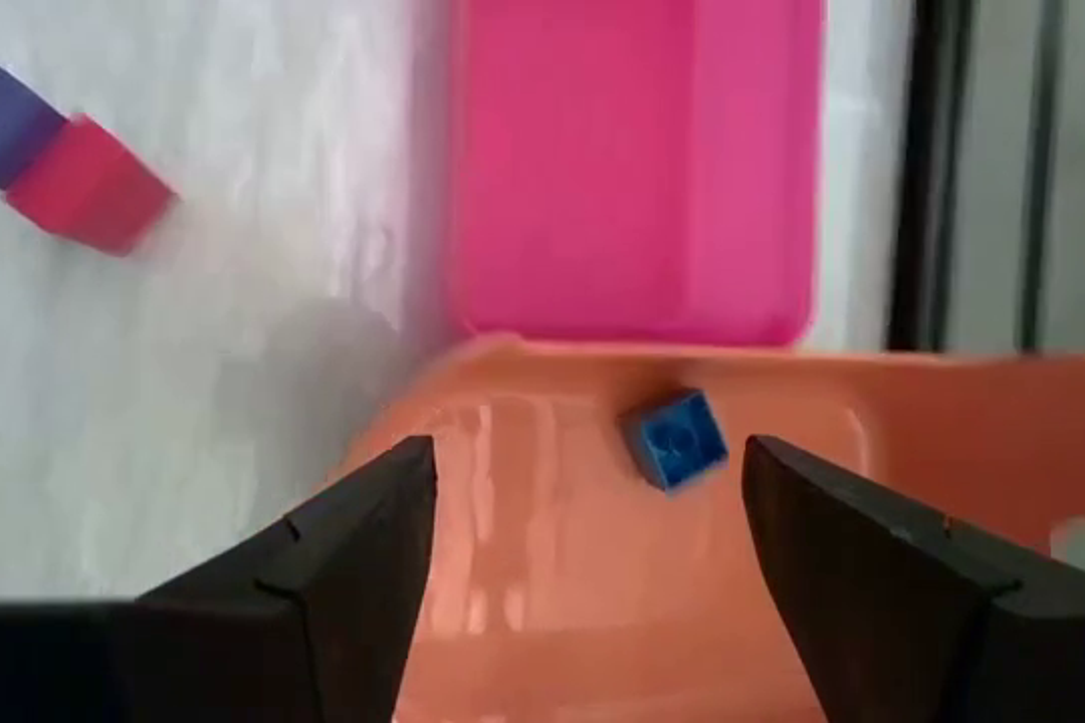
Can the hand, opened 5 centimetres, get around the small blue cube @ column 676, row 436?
Yes
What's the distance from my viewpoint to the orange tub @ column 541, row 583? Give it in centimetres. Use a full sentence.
The orange tub @ column 541, row 583 sits 26.9 centimetres from the camera.
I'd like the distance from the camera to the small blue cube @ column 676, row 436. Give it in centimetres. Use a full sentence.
Measured from the camera, the small blue cube @ column 676, row 436 is 26.0 centimetres away.
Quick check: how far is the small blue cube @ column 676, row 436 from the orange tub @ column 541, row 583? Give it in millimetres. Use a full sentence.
As the crow flies, the small blue cube @ column 676, row 436 to the orange tub @ column 541, row 583 is 82 millimetres.
